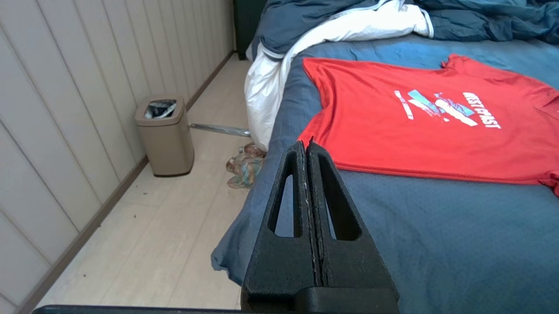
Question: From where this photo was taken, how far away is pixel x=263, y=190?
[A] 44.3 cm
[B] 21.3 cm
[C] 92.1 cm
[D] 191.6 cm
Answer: A

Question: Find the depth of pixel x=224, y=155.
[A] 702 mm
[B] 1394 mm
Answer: B

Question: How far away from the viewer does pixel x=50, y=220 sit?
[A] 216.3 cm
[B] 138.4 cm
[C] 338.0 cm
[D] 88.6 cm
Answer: D

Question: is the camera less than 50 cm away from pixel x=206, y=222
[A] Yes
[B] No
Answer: B

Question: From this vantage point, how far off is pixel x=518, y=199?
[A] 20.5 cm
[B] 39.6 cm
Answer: B

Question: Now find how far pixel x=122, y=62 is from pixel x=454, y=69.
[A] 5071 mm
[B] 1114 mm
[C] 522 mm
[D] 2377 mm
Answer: B

